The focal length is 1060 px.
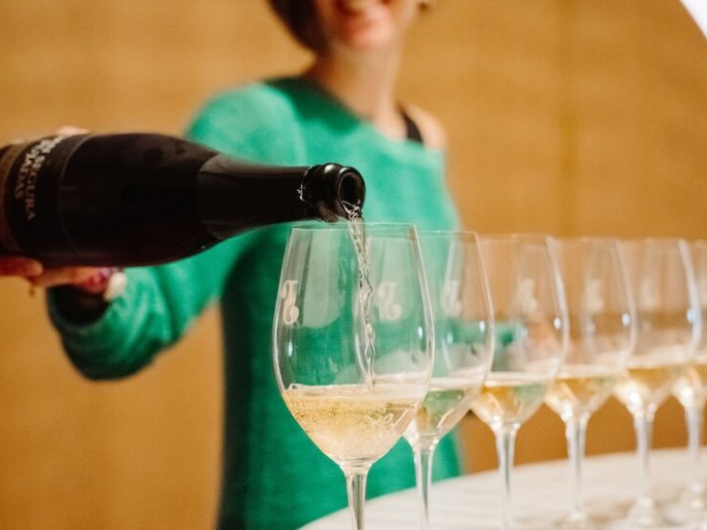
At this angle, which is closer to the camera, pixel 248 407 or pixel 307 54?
pixel 248 407

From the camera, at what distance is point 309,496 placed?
5.87 ft

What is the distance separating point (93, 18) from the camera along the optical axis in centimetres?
210

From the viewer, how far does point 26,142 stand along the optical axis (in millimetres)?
1058

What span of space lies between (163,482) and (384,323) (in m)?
1.71

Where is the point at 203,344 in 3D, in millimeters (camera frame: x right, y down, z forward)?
(-329, 175, 2329)

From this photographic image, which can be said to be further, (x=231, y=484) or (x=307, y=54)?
(x=307, y=54)

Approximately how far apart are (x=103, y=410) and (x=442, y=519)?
1.31 metres

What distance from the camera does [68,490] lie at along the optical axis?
2.15 metres

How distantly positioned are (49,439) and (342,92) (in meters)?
0.91

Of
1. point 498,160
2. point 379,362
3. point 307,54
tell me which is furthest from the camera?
point 498,160

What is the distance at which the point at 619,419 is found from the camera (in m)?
3.52

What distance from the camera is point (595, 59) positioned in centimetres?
338

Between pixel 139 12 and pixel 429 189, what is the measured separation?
2.34 ft

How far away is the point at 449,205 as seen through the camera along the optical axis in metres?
2.07

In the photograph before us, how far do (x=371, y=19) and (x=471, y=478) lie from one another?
1.11m

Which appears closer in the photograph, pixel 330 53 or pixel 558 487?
pixel 558 487

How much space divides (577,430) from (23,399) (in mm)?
1334

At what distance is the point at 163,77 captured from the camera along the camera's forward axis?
2.21m

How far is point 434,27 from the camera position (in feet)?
9.40

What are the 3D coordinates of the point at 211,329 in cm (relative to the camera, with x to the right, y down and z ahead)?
(-31, 14, 234)

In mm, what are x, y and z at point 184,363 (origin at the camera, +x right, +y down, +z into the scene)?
(-367, 215, 2302)

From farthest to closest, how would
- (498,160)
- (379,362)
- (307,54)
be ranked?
(498,160) > (307,54) > (379,362)
